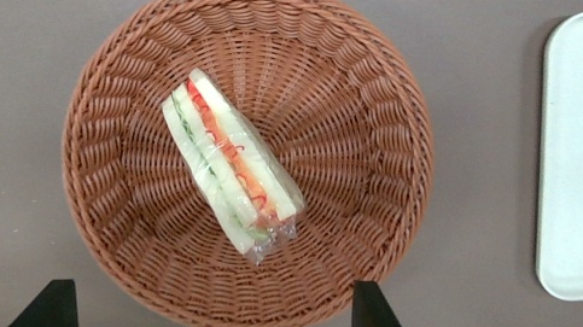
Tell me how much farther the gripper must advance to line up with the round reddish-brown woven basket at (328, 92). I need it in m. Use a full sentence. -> The forward offset of the round reddish-brown woven basket at (328, 92) from the gripper's fingertips along the tool axis is 0.243 m.
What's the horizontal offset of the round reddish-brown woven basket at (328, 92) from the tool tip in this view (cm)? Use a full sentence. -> The arm's lateral step to align the jaws with the round reddish-brown woven basket at (328, 92) is 7.7 cm right.
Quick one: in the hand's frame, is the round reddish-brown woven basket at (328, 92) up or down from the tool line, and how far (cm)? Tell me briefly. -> You'd move 5.1 cm up.
